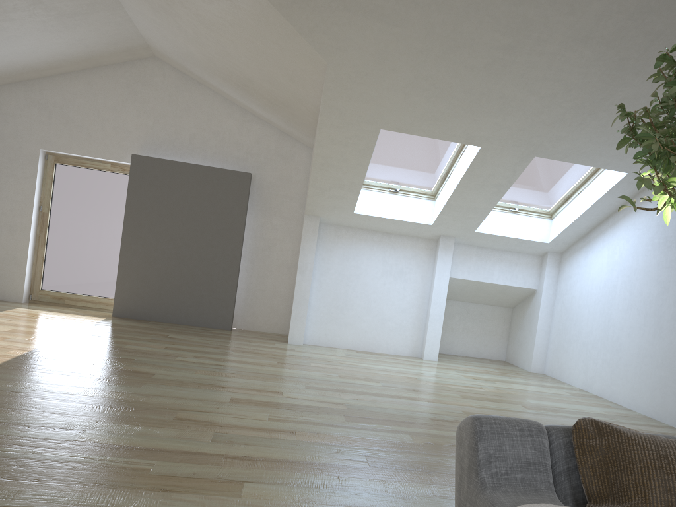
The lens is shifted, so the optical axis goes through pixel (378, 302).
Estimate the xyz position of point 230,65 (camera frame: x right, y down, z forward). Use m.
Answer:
(-1.68, -2.69, 6.67)

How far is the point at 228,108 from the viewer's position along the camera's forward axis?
8.44 meters

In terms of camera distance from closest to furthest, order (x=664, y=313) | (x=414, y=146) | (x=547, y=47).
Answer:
(x=547, y=47), (x=664, y=313), (x=414, y=146)

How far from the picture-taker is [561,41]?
459 cm

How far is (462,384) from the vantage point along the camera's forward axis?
6350 millimetres

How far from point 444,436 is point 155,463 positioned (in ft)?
6.47

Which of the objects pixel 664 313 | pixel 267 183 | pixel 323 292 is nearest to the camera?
pixel 664 313

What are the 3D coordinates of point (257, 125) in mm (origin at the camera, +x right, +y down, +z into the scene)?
(-1763, -2571, 8509)

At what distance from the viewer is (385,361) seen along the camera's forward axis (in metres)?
7.33

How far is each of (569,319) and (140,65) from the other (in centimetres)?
688

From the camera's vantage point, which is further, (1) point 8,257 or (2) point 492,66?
(1) point 8,257

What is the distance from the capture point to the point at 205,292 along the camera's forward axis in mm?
8234

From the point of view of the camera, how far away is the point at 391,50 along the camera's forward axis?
4805 mm

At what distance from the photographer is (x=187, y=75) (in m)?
8.33

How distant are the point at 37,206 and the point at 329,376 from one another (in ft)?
17.8

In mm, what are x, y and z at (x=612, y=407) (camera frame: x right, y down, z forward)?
(2477, 1115, 6192)

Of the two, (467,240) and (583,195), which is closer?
(583,195)

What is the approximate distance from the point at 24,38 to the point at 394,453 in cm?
676

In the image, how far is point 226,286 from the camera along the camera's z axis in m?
8.27

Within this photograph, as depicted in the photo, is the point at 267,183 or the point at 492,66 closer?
the point at 492,66

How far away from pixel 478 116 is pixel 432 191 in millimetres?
2149

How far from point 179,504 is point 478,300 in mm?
7080

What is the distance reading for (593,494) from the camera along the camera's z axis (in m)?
1.40
